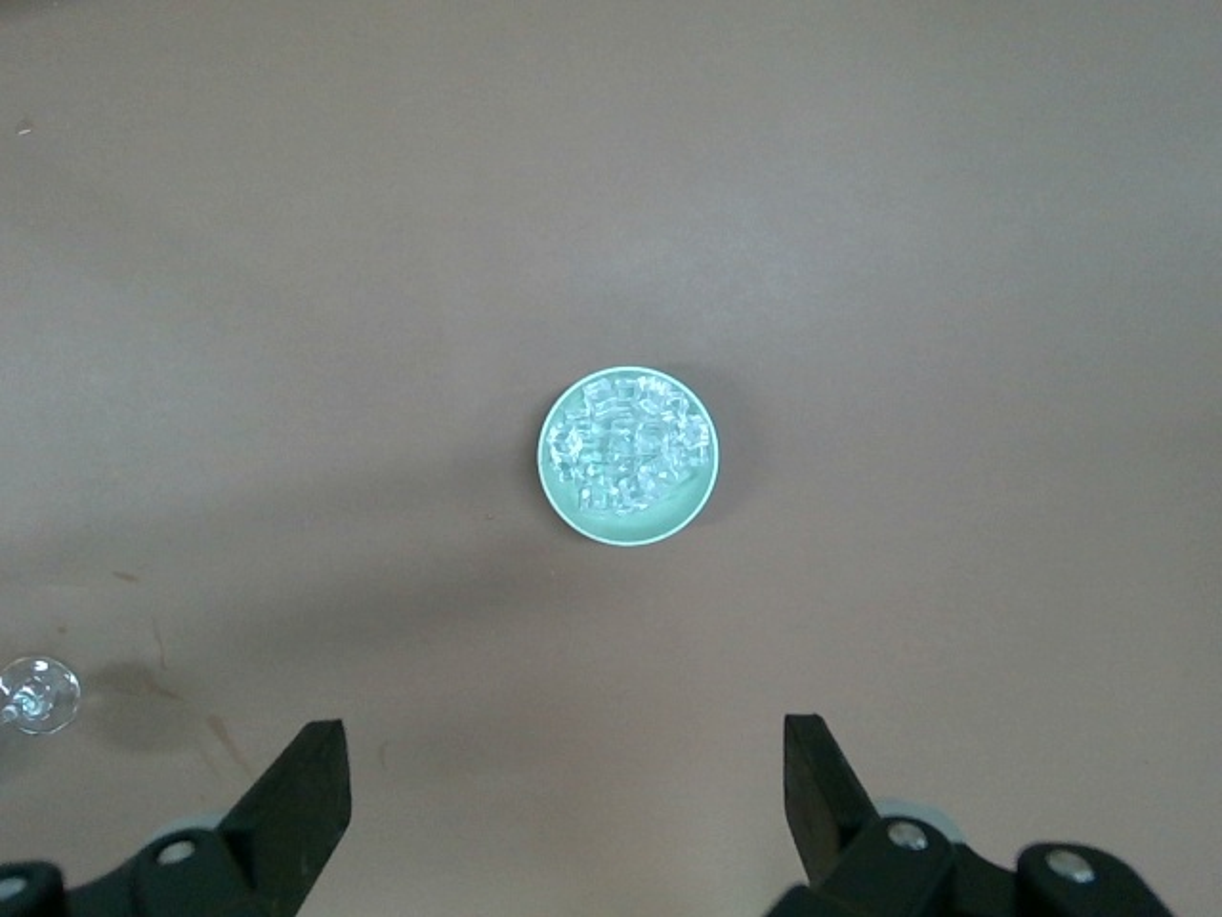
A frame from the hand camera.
Jaw opening for the ice @ <627, 444>?
(a) 4.3in
(b) 0.9in
(c) 9.2in
(d) 2.0in
Answer:
(a) 4.3in
how wide would u say the bowl @ <554, 482> is
(a) 5.3in
(b) 8.0in
Answer:
(a) 5.3in
Find the distance between the table @ <564, 772> and the camera.
(a) 16.5in
(b) 25.2in
Answer:
(b) 25.2in
